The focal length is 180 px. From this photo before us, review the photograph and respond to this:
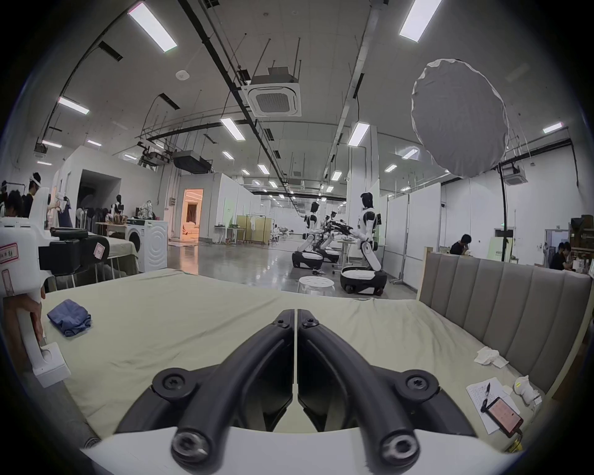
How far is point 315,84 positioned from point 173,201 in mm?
7178

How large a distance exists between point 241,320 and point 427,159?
9293mm

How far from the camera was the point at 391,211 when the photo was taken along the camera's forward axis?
3.694m

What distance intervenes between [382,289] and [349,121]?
579.9cm

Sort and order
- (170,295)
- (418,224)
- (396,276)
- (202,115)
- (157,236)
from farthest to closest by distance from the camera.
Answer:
(202,115), (396,276), (418,224), (157,236), (170,295)

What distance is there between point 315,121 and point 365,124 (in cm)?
304.0

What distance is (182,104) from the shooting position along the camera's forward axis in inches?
161.16

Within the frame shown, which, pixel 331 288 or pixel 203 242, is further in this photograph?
pixel 203 242

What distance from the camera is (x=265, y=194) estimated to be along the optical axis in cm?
788.7

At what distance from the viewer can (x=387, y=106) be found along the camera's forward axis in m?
4.040

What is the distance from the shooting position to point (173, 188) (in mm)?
6366

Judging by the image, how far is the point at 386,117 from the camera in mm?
4580

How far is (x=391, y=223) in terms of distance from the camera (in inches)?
144.50

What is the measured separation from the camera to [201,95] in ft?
12.489

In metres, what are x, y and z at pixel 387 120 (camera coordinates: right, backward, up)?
(3.156, -4.684, 4.092)

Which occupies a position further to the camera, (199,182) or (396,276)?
(199,182)

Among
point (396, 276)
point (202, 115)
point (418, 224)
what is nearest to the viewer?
point (418, 224)

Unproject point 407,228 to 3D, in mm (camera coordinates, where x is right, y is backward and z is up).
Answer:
(2127, -2962, 167)

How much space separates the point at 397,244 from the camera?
130.57 inches

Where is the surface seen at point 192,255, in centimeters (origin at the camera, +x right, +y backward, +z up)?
(-283.0, -419.9, -48.7)

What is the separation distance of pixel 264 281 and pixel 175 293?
212.8 cm

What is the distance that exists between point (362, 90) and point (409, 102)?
1.528 m

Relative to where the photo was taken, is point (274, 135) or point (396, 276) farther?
point (274, 135)
